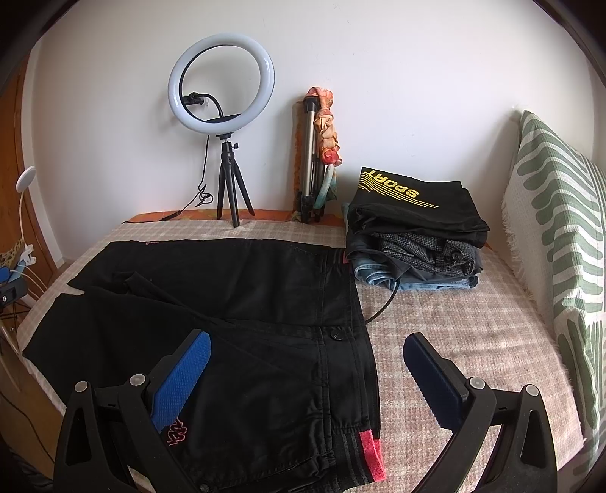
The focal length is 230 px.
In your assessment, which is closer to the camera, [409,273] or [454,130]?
[409,273]

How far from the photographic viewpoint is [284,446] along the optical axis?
164mm

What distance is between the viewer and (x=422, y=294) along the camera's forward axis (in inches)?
13.68

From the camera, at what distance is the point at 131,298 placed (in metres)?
0.27

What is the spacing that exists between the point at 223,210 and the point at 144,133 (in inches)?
15.58

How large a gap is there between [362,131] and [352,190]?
155mm

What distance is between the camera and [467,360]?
0.773 feet

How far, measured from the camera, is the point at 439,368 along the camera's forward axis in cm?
7.1

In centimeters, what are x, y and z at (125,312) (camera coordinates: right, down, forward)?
(-26.1, 7.3, 25.7)

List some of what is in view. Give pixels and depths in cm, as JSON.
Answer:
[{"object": "black button", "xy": [335, 335], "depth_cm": 26.9}]

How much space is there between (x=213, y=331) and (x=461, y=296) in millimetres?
392

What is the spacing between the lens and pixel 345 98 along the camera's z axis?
43.8cm

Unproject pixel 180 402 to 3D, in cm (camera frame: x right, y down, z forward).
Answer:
(-4.8, 5.3, 6.7)

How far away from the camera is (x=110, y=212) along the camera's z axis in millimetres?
723

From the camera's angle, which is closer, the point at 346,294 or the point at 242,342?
the point at 242,342

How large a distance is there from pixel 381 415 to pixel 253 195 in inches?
23.17

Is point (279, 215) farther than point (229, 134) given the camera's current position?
Yes

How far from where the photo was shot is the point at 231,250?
441 mm
